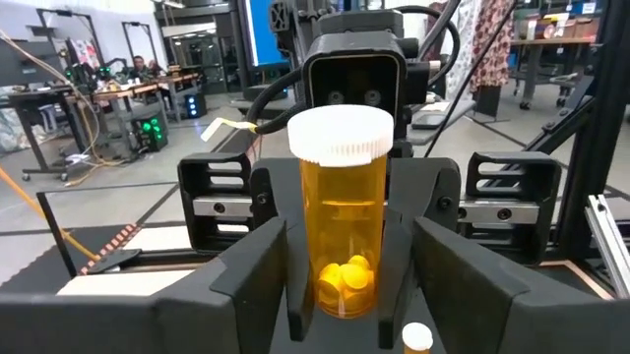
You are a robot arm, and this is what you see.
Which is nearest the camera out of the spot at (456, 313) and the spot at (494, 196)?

spot at (456, 313)

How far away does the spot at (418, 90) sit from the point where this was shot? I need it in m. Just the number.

0.162

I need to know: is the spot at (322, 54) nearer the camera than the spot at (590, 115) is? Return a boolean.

true

